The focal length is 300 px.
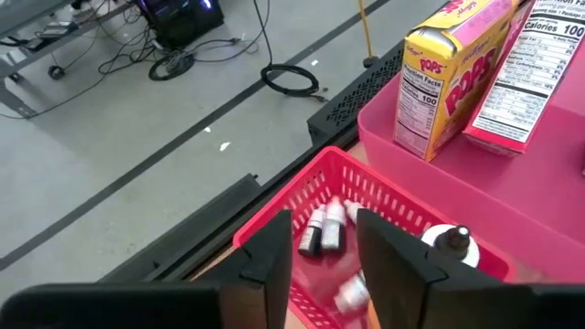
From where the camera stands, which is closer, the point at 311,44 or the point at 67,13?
the point at 311,44

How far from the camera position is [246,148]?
4.730 ft

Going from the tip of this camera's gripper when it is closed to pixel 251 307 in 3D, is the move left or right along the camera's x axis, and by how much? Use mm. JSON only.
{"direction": "left", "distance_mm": 17}

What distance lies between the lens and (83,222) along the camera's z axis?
1412 mm

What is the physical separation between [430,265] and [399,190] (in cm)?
15.9

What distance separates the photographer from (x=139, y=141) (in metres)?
1.64

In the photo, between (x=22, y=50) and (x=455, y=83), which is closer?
(x=455, y=83)

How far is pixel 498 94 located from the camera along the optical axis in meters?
0.21

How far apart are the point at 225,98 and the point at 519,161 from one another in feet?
5.21

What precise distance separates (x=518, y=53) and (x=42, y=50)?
8.941ft

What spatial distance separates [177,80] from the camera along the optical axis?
6.139ft

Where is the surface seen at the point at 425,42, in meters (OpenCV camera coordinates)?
(0.087, -0.083, 0.196)

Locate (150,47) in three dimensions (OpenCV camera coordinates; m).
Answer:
(-1.052, -0.876, 2.136)

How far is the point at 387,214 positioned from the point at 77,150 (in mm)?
2009

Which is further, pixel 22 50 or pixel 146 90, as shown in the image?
pixel 22 50

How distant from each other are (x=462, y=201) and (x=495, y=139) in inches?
2.04

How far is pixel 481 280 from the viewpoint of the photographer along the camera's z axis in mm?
58

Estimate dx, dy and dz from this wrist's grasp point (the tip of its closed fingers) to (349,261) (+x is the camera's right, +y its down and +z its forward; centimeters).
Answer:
(3.5, 6.0, 13.7)

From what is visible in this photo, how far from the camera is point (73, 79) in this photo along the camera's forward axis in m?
2.17

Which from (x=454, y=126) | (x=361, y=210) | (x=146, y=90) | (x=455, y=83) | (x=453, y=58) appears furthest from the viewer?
(x=146, y=90)

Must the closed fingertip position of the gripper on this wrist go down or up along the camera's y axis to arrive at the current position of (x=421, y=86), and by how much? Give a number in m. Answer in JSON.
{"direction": "up", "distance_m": 0.079}

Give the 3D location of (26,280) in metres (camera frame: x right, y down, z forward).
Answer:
(-1.190, 0.500, 1.301)

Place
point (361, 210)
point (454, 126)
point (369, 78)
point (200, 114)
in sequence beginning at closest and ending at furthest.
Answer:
point (361, 210), point (454, 126), point (369, 78), point (200, 114)

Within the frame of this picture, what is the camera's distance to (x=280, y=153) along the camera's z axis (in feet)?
4.53

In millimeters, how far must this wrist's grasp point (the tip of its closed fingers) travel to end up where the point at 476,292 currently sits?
67

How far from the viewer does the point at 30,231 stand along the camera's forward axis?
1.45m

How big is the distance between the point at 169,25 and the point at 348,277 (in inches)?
86.28
